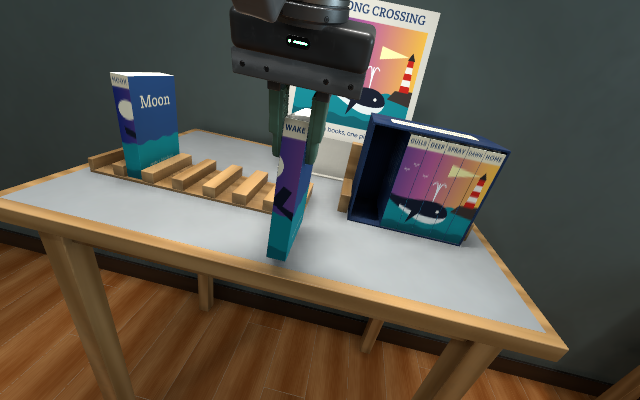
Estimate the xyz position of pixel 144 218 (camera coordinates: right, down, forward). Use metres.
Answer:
(-0.267, 0.028, 0.390)

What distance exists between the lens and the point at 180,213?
41.8cm

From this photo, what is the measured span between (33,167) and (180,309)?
0.82m

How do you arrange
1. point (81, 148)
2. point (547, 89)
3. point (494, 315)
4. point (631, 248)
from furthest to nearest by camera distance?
1. point (81, 148)
2. point (631, 248)
3. point (547, 89)
4. point (494, 315)

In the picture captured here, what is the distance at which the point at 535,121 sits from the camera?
70.1 cm

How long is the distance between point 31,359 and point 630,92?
1933 mm

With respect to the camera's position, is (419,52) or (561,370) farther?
(561,370)

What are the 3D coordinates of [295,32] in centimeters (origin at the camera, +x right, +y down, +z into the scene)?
(-1.8, -12.4, 18.9)

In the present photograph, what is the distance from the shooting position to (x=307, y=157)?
0.908 ft

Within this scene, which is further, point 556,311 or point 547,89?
point 556,311

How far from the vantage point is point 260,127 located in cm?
82.0

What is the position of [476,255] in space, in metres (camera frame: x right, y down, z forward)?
(0.287, 0.102, 0.469)

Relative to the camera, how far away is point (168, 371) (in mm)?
899

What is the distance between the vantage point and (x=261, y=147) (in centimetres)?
78.9

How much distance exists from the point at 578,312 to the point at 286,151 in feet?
4.23

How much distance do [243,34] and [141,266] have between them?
1.31m

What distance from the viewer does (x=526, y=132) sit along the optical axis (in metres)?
0.71

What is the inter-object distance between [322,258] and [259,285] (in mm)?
97

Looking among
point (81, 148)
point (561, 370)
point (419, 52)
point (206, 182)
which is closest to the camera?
point (206, 182)

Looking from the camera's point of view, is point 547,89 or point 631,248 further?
point 631,248

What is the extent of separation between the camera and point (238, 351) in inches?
39.45

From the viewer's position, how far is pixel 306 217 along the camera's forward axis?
0.48 m

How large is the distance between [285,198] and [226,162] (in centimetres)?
40.5
